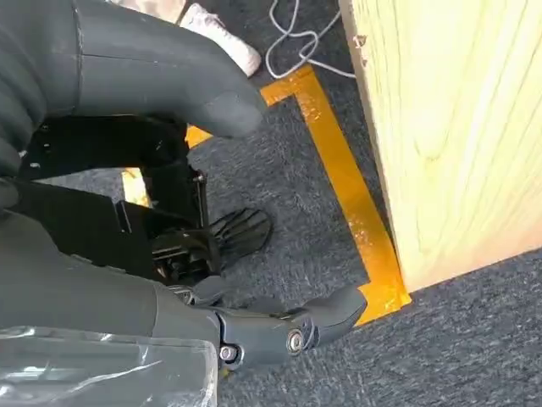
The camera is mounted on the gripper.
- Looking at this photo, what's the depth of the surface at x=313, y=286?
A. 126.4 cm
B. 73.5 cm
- B
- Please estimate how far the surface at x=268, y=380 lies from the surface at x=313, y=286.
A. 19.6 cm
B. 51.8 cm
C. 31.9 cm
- A
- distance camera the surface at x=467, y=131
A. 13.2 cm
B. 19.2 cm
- B
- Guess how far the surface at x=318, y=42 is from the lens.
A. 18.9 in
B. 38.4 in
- B
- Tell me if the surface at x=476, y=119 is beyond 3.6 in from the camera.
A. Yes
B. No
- A
